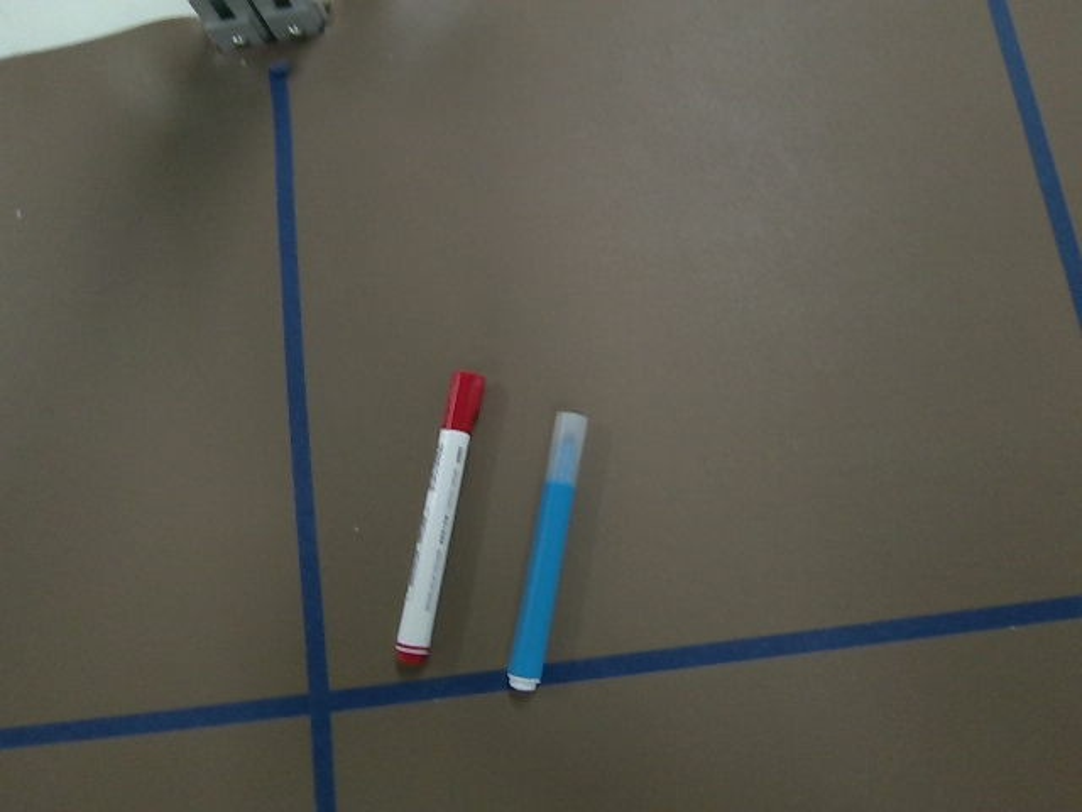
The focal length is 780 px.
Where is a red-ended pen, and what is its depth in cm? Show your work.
Pixel: (467, 384)
Opposite edges: (409, 663), (469, 373)
Span in the image = sqrt((469 - 409)^2 + (663 - 373)^2) = 296 px
Real span: about 14.5 cm
Distance = focal length * real span / span in the image = 780 * 14.5 / 296 = 38.2 cm
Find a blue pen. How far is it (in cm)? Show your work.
Pixel: (568, 432)
Opposite edges: (521, 691), (573, 413)
Span in the image = sqrt((573 - 521)^2 + (691 - 413)^2) = 283 px
Real span: about 13.5 cm
Distance = focal length * real span / span in the image = 780 * 13.5 / 283 = 37.2 cm
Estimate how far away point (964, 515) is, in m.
0.370
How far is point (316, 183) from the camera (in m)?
0.446
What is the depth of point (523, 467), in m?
0.394
